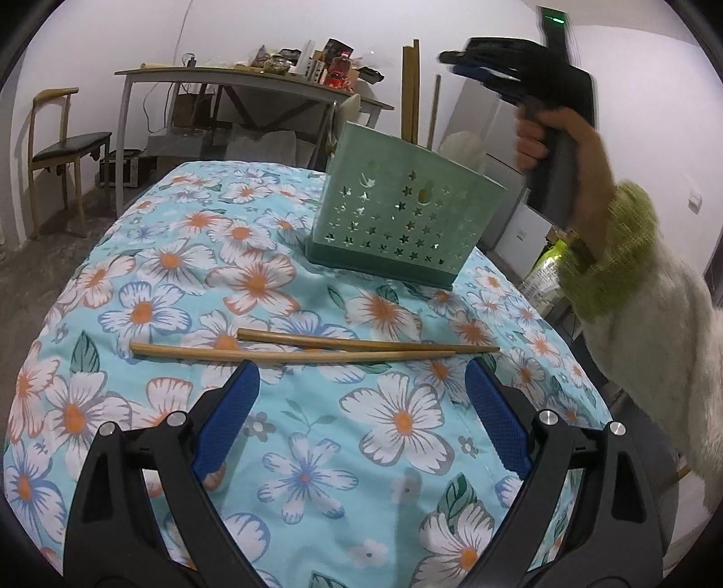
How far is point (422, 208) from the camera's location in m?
0.26

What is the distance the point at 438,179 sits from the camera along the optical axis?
0.793 ft

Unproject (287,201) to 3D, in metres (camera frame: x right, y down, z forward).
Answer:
(-0.098, -0.111, 0.338)

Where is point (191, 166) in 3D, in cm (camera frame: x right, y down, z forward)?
(-30.8, -21.8, 39.5)

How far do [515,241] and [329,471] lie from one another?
249.3 cm

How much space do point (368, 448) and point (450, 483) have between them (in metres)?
0.05

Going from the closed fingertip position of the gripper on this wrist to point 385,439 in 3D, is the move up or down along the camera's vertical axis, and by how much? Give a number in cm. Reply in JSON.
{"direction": "down", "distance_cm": 5.1}

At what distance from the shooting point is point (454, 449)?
14.6 cm

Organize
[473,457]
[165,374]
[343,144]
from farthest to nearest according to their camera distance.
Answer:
[343,144] > [473,457] > [165,374]

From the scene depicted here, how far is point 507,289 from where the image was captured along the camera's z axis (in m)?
0.37

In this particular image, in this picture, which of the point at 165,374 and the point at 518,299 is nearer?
the point at 165,374

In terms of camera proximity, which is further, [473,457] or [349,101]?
[349,101]

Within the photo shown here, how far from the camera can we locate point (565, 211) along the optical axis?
166 millimetres

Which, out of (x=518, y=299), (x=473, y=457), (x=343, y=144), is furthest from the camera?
(x=518, y=299)

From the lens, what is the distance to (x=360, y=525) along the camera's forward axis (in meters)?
0.10

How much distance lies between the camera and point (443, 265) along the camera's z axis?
308mm

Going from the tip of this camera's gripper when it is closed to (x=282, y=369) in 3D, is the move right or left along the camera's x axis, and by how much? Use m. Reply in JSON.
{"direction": "left", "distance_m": 0.048}

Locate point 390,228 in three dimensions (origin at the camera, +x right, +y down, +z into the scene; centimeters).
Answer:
(2.7, -5.8, 26.8)

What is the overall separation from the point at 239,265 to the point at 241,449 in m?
0.14

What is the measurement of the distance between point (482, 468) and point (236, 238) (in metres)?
0.26

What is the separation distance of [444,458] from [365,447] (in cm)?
5.0

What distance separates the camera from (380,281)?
0.914 ft

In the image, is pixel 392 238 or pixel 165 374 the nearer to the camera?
pixel 165 374

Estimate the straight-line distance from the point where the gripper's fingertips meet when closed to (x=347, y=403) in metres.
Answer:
0.04

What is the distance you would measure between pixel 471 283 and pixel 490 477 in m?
0.26

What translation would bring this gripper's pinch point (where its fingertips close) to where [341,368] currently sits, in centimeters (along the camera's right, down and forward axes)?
(-1.4, 1.7, 4.3)

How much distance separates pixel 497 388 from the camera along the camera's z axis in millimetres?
86
